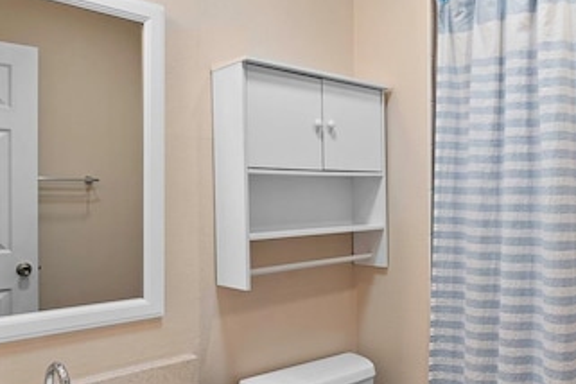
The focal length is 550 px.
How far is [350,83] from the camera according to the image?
1.86 m

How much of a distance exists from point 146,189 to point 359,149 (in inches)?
28.2

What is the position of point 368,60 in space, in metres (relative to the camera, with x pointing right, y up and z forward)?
(0.31, 0.49, 2.06)

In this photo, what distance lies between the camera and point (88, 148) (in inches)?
60.5

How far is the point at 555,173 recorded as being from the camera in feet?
4.77

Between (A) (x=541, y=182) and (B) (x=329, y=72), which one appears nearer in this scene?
(A) (x=541, y=182)

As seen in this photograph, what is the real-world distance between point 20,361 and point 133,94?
0.72 m

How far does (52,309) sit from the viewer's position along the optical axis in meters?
1.46

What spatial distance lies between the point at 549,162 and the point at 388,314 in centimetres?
82

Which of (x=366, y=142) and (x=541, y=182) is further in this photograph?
(x=366, y=142)

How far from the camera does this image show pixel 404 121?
193 centimetres

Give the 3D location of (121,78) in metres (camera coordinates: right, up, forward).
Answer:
(-0.43, 0.30, 1.58)

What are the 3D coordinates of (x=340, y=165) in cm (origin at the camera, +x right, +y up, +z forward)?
(18, 9, 185)

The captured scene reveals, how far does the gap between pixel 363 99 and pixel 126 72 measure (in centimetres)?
77

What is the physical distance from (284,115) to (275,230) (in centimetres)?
37

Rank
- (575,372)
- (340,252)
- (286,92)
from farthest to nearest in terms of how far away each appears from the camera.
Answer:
(340,252)
(286,92)
(575,372)

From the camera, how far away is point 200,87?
5.63ft

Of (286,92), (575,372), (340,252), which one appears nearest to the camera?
(575,372)

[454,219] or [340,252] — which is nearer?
[454,219]

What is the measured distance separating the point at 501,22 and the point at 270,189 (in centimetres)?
90

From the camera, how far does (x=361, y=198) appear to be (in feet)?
6.78

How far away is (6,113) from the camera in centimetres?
142

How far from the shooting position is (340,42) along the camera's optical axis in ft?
6.79
